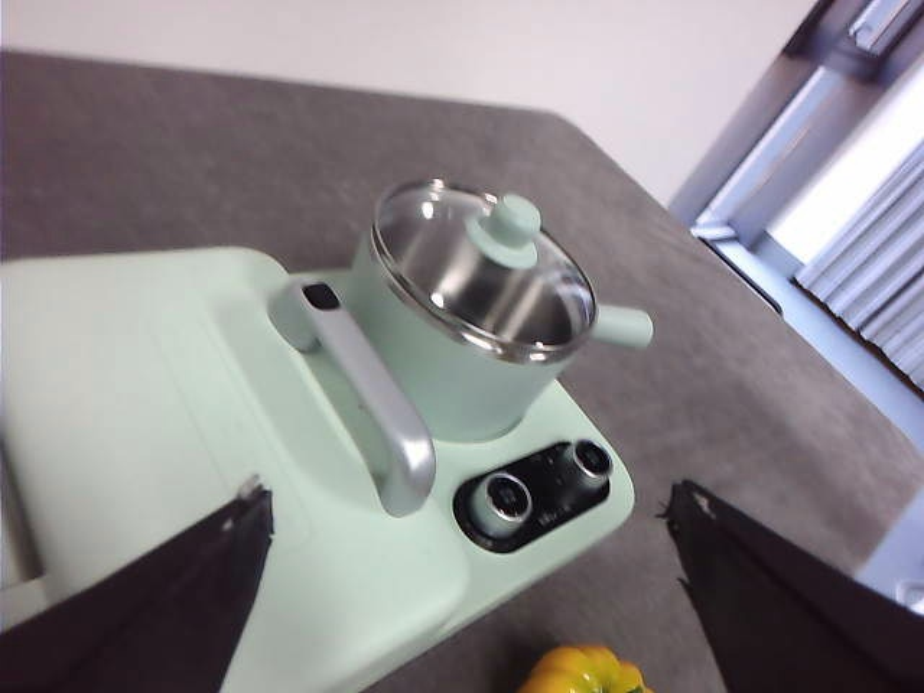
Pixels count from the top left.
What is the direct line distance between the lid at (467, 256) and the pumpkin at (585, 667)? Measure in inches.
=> Estimated: 9.5 inches.
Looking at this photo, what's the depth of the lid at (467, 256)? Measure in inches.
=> Depth: 15.4 inches.
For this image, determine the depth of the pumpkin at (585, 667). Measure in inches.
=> Its depth is about 14.1 inches.
